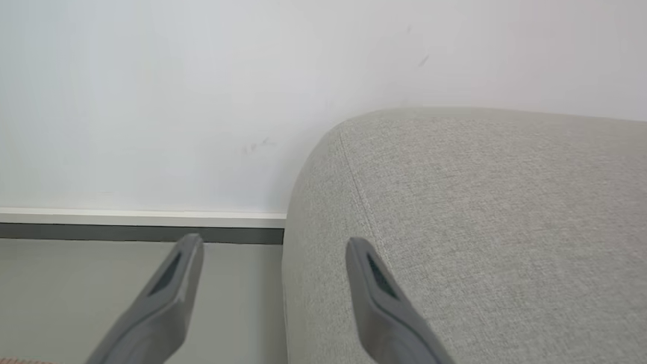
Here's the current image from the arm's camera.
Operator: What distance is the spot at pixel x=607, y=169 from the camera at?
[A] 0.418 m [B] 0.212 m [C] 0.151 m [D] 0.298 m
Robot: D
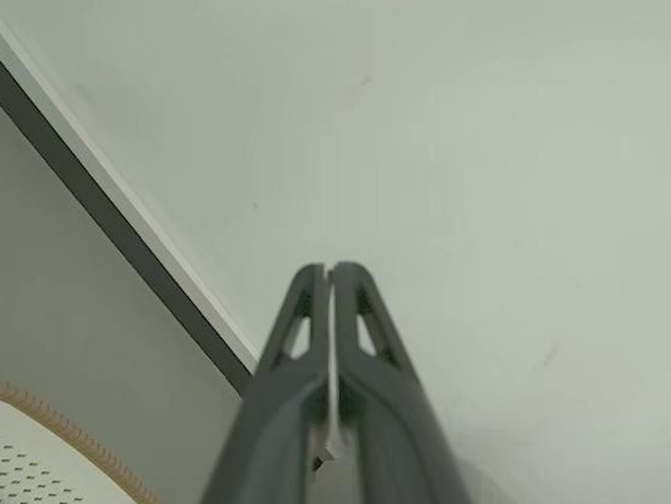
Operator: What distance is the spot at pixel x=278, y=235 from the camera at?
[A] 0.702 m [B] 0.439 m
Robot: A
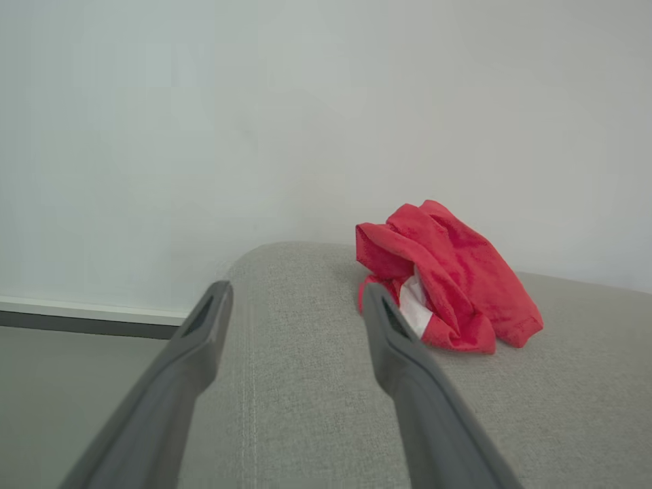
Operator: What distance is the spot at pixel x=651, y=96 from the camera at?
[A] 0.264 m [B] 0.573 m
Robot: B
